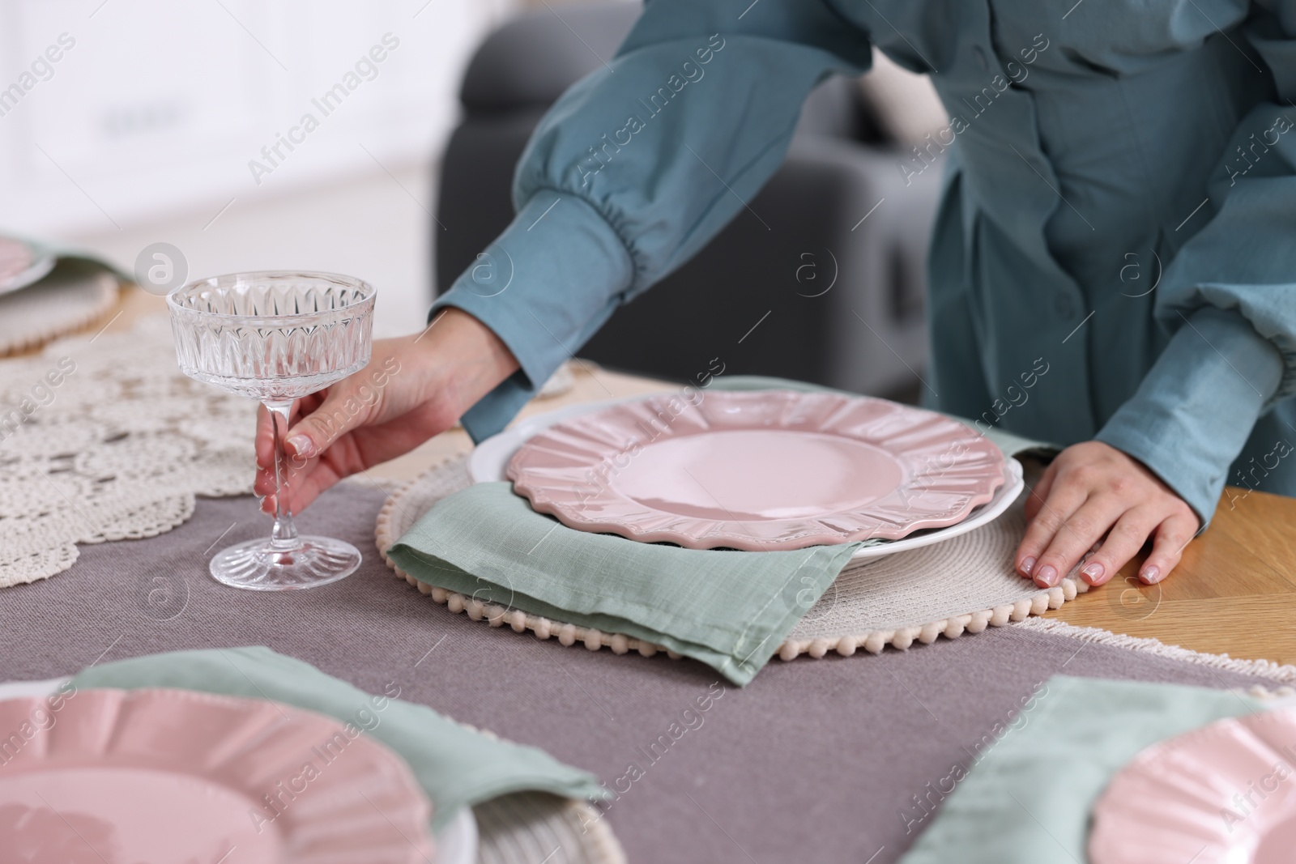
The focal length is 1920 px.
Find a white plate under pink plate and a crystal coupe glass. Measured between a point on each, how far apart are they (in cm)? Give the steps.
White plate under pink plate: at (756, 468), depth ≈ 94.5 cm
Crystal coupe glass: at (276, 373), depth ≈ 87.8 cm
Difference in the image plane ≈ 22.8 cm
Depth difference = 94.5 - 87.8 = 6.7 cm
Total distance = sqrt(difference in the image plane^2 + depth difference^2) = sqrt(22.8^2 + 6.7^2) = 23.8 cm
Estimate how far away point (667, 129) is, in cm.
109.8
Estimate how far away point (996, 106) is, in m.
1.106
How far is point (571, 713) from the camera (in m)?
0.773
